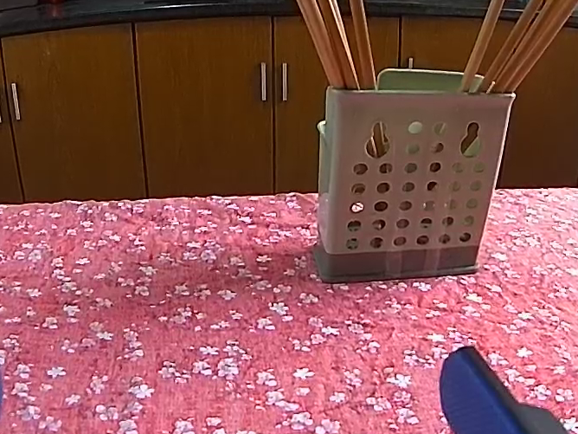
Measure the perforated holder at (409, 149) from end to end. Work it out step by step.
Real size ≈ 15.3 cm
Opposite edges: (410, 277), (417, 70)
Apparent size = √((417 - 410)² + (277 - 70)²) = 207 px
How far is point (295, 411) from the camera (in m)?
0.268
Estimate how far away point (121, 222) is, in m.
0.478
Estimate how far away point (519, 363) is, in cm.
28.3
